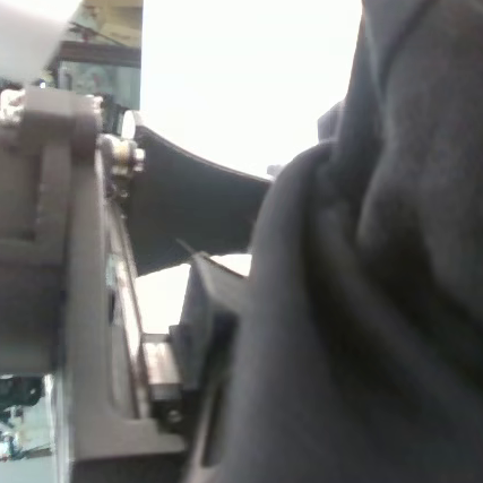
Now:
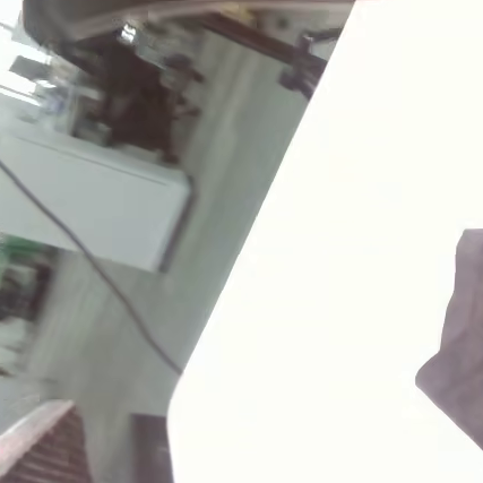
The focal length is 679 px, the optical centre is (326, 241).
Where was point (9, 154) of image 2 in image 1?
out of view
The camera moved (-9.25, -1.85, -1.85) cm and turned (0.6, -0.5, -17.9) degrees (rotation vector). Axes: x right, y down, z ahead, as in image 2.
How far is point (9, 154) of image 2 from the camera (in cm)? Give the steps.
Same point in image 1: out of view, so can't triangulate
Depth ≈ 263.2 cm
